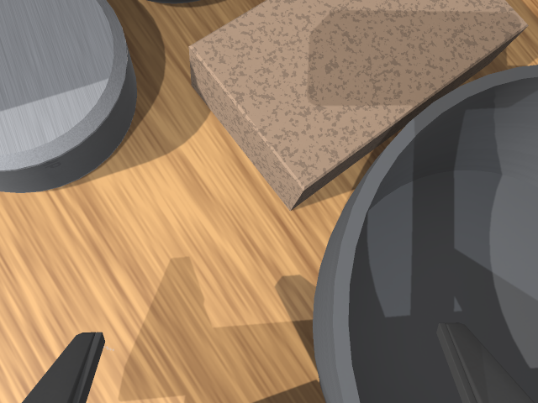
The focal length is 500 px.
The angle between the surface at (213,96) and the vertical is 0 deg.
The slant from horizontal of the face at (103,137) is 90 deg.
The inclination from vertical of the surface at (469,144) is 10 deg.
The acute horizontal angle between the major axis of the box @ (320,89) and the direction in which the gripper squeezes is 36 deg.
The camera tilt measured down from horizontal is 74 deg.
